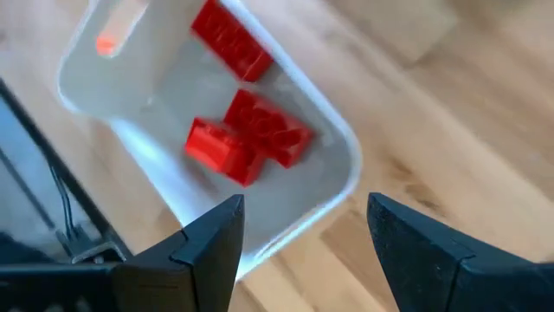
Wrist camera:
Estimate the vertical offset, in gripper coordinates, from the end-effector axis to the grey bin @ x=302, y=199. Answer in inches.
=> 2.2 in down
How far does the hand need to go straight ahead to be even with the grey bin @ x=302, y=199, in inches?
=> 4.1 in
